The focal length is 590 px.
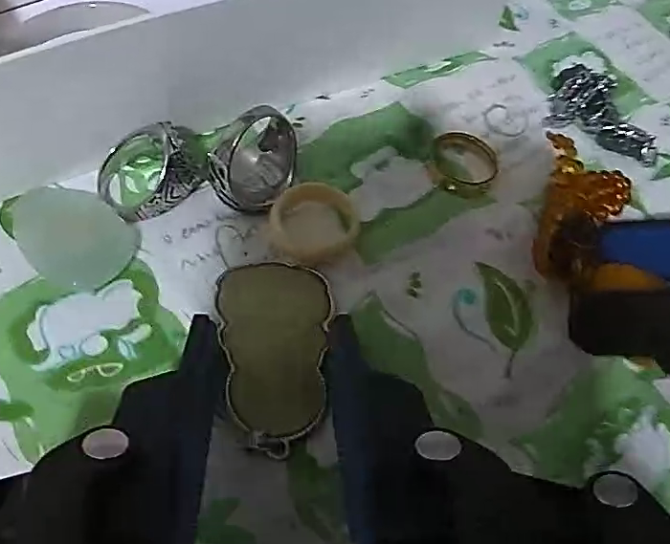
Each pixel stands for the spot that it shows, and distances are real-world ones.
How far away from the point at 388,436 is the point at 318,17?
11.3 cm

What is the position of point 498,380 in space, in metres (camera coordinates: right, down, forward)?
(0.038, 0.026, 0.132)

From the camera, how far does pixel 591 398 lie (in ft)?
0.429

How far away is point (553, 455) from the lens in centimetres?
12.2

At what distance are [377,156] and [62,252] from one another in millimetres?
90

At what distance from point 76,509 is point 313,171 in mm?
114

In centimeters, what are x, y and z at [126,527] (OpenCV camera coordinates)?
(-2.6, 3.4, 6.9)

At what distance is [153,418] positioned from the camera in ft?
0.289

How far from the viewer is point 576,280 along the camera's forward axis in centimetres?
14.1

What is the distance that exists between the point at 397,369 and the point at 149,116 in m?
0.091

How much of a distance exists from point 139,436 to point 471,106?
5.67 inches

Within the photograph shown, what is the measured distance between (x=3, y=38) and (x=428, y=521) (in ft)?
0.659

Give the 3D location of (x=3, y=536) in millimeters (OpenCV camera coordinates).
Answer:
(-44, 38, 66)

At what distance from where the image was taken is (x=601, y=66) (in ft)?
0.661

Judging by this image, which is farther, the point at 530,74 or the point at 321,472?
the point at 530,74

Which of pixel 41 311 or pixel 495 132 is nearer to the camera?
pixel 41 311

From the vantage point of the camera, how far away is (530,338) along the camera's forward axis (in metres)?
0.138

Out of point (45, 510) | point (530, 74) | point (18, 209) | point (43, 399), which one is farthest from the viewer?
point (530, 74)

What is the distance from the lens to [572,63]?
200 mm

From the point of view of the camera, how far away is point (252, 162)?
0.149m

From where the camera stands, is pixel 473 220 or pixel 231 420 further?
pixel 473 220

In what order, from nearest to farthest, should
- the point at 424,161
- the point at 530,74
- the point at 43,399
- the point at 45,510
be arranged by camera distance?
the point at 45,510 < the point at 43,399 < the point at 424,161 < the point at 530,74

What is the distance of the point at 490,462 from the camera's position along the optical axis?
7.9cm
